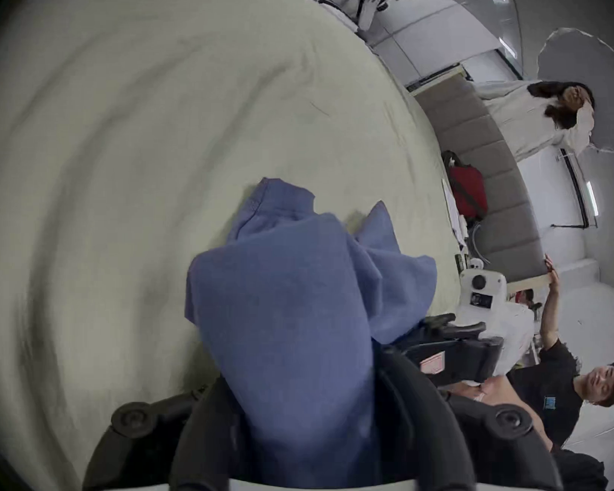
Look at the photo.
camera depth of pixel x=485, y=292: 0.145 metres.
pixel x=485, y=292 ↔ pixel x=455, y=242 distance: 0.496 metres.
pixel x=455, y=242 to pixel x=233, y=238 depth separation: 0.443 metres.
